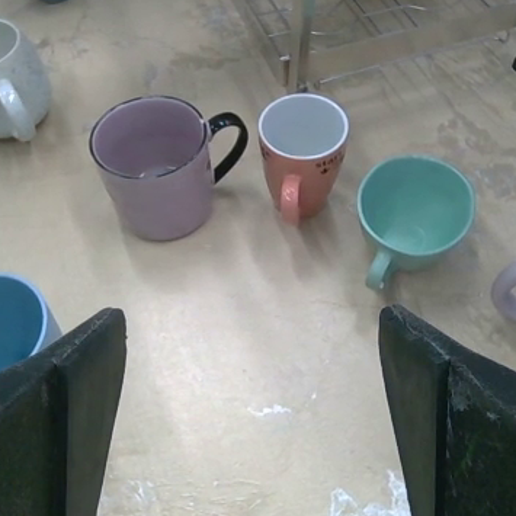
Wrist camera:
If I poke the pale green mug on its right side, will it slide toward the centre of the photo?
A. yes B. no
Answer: A
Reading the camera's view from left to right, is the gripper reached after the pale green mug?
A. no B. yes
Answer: A
